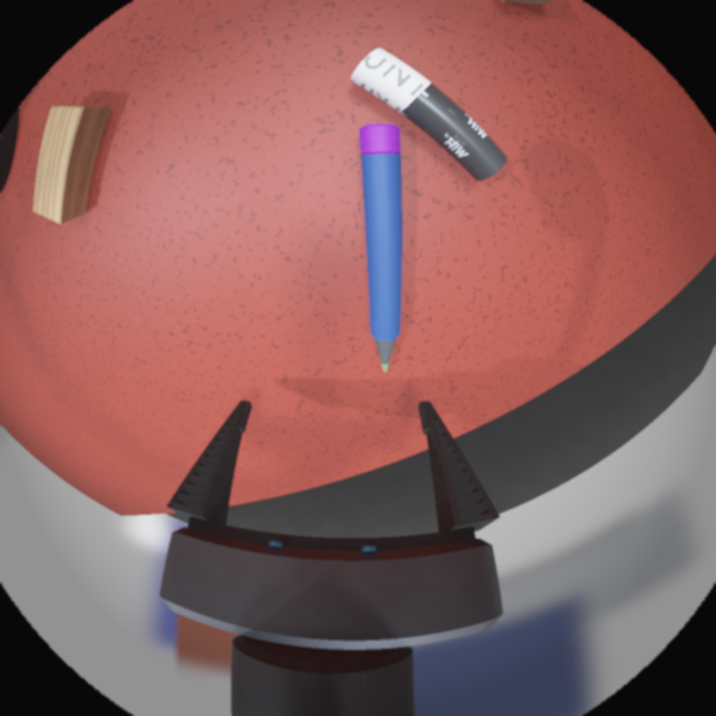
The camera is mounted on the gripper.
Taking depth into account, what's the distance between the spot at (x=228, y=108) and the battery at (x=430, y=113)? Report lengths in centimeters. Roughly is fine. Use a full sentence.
Measured point to point, the spot at (x=228, y=108) and the battery at (x=430, y=113) are 8 centimeters apart.
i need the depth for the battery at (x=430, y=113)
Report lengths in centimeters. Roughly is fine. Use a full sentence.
In this image, the depth of the battery at (x=430, y=113) is roughly 6 centimeters.
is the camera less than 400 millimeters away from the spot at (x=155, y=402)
yes
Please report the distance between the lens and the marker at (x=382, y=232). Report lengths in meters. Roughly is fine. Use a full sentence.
From the viewpoint of this photo, the marker at (x=382, y=232) is 0.09 meters away.
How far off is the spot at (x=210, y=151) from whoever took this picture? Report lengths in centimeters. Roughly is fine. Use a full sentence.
The distance from the camera to the spot at (x=210, y=151) is 7 centimeters.
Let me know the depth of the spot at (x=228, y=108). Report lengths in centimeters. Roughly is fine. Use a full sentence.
The camera is separated from the spot at (x=228, y=108) by 6 centimeters.
